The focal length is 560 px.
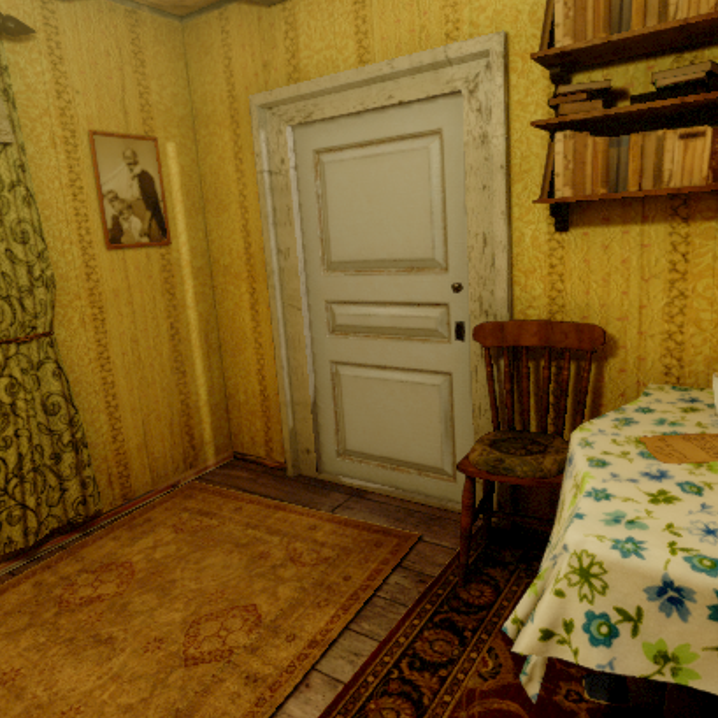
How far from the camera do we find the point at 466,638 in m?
2.18

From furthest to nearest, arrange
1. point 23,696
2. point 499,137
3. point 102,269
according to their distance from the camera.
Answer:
point 102,269, point 499,137, point 23,696

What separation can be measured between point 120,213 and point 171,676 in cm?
237

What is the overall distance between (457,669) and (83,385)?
2.36 metres

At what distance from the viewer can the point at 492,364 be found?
2.61 meters

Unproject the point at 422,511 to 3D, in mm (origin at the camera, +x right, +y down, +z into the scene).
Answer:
(354, 844, 3157)

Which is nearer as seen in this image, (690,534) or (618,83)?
(690,534)

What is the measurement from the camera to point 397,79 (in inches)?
107

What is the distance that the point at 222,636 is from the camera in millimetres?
2291

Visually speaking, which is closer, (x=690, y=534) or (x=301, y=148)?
(x=690, y=534)

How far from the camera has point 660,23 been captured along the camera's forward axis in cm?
184

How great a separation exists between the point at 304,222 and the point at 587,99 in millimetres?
1735

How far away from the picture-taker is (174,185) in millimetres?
3495

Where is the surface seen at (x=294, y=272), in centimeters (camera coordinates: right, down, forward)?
(-39, -53, 338)

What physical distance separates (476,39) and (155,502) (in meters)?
3.07

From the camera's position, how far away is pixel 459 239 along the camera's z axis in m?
2.79

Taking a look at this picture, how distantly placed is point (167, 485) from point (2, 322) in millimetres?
1465

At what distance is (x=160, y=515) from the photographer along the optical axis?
3316 millimetres

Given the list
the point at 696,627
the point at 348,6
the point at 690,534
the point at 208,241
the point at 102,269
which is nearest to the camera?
the point at 696,627

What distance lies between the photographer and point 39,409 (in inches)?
112

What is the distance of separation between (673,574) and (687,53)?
193cm

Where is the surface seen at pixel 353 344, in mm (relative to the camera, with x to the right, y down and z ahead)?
(-29, -89, 3315)

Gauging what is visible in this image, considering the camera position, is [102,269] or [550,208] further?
[102,269]
